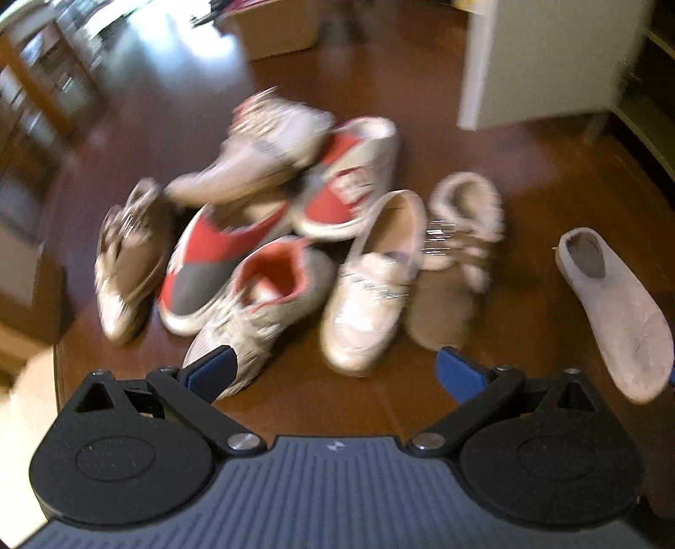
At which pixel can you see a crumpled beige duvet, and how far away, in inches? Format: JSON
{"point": null, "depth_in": null}
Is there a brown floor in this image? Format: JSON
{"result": true}
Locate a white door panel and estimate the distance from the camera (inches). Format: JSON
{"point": [544, 63], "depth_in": 11}
